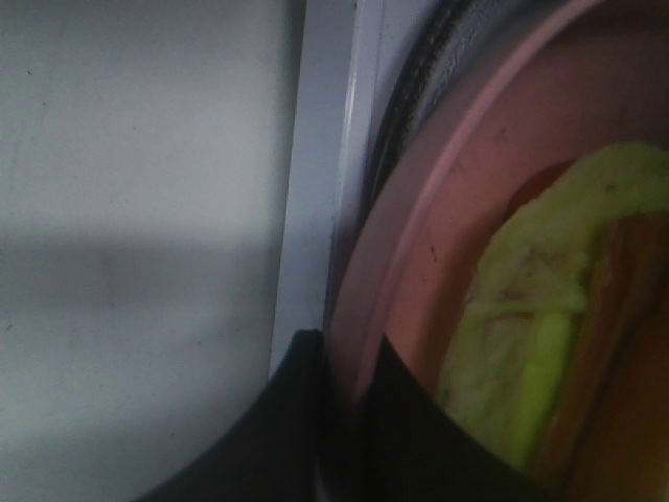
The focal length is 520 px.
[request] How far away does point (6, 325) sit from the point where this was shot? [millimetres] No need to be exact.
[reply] 140mm.
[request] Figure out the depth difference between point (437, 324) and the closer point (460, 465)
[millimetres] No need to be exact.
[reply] 67mm.
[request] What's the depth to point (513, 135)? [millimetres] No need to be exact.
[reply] 136mm.
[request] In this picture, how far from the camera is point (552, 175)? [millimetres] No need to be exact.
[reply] 142mm.
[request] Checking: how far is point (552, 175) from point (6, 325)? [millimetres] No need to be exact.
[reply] 152mm.
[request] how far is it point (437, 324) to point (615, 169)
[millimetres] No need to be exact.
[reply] 63mm.
